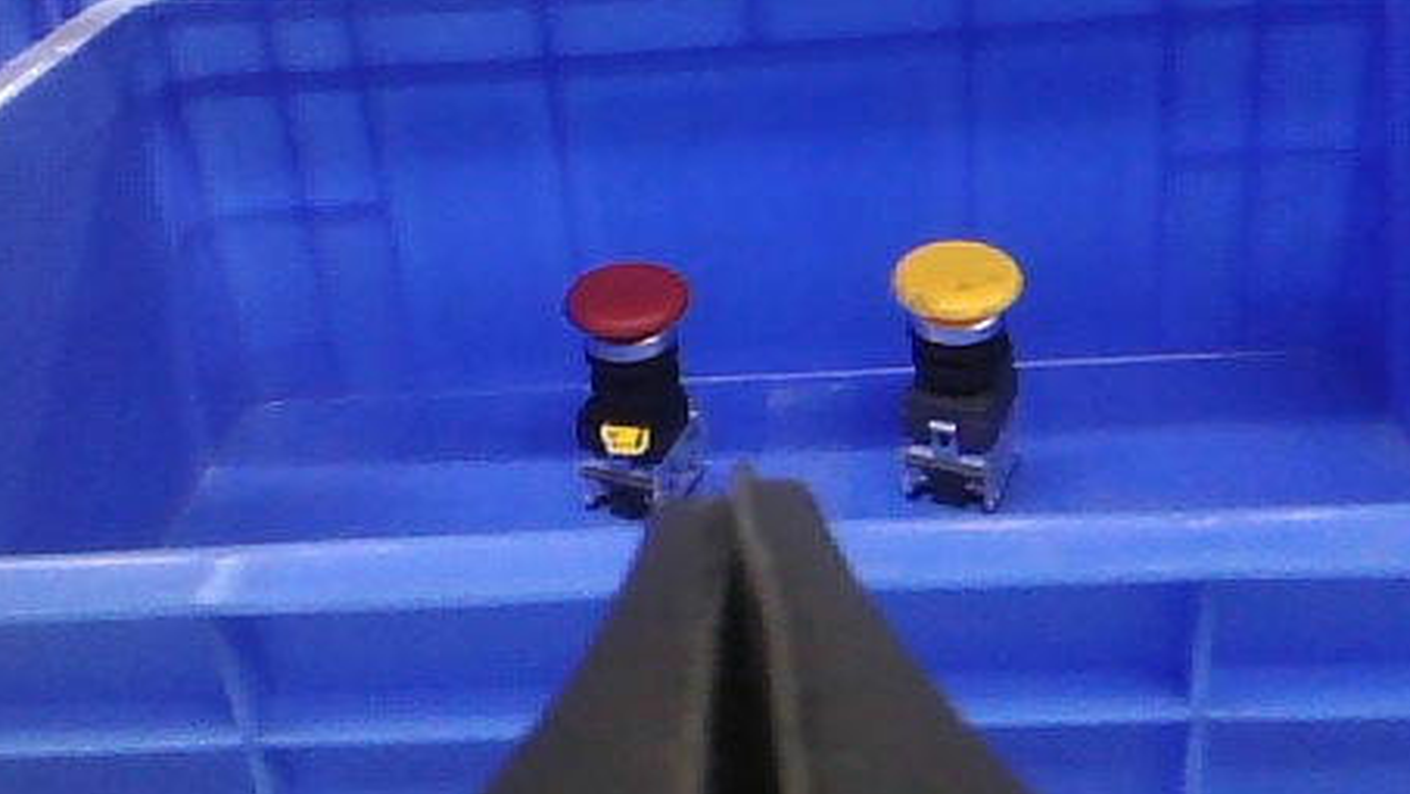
Input: Working right-to-left across the frame, which of the yellow button near (960, 284) and the red button near (627, 297) gets handled last, the yellow button near (960, 284) or the red button near (627, 297)?
Output: the red button
Input: Measuring each object's horizontal distance from the right edge of the image, which is farther, the red button near (627, 297) or the yellow button near (960, 284)?
Output: the red button
